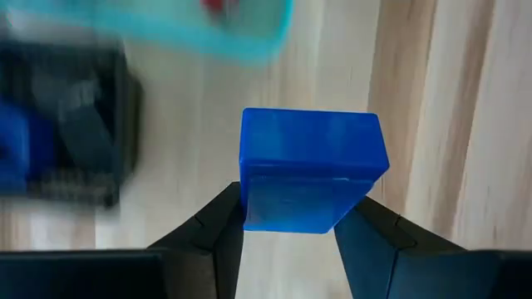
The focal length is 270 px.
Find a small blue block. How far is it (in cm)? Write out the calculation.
Location: (314, 162)
Edges: (240, 168), (382, 175)
Span in pixels = √((382 − 240)² + (175 − 168)²) = 142 px
Actual span ≈ 3.3 cm
Distance from the camera = focal length × actual span / span in pixels = 270 × 3.3 / 142 = 6.3 cm
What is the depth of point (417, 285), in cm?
5.3
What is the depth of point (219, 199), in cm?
8.7
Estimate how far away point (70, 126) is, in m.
0.193
